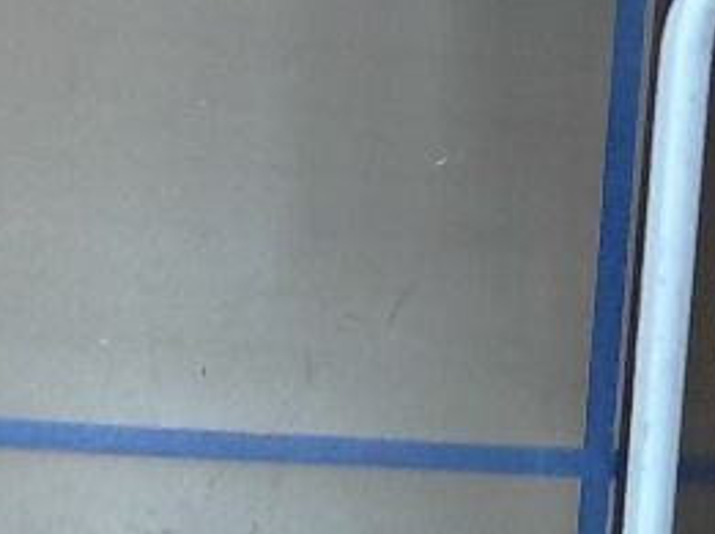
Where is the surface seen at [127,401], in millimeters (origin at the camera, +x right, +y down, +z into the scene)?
(-76, 44, 421)

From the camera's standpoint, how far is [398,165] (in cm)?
41.8

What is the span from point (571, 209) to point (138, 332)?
5.84 inches

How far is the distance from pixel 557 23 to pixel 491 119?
3.8cm

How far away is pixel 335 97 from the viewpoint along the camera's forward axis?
0.417m

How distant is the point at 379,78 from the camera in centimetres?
41.7

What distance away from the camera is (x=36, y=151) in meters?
0.417

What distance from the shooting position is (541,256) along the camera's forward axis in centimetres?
41.9

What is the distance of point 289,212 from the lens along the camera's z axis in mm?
418

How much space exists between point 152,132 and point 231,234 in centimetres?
4.2

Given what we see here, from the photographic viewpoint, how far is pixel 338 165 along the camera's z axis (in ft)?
1.371

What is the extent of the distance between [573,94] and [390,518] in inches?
6.04

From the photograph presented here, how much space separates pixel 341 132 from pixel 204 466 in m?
0.120

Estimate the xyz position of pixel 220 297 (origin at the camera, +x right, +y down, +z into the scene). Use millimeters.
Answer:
(-45, 10, 419)

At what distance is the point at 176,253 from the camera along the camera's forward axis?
0.419m

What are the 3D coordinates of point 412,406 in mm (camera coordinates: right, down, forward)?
(18, 47, 422)

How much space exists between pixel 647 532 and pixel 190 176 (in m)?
0.213

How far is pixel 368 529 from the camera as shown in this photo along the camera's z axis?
42.3 centimetres
